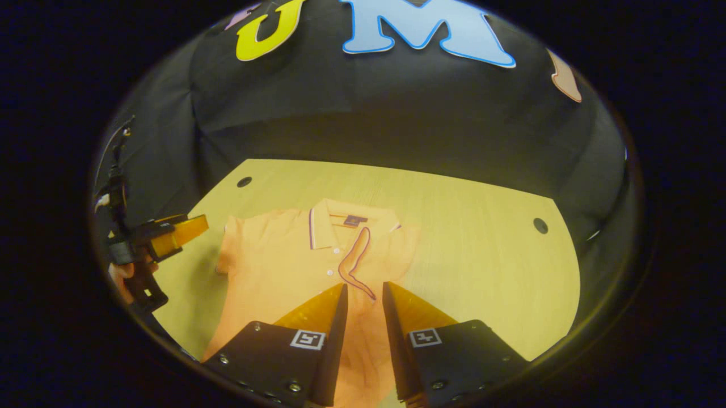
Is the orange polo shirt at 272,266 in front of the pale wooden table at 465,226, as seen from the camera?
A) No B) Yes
B
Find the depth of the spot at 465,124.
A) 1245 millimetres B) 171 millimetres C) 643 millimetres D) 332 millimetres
D
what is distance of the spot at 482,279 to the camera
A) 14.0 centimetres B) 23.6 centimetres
B
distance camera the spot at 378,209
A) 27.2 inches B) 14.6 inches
B
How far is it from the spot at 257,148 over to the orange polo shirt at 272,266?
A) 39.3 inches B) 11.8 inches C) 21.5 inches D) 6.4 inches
C
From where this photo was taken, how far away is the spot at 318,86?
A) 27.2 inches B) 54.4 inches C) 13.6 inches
C
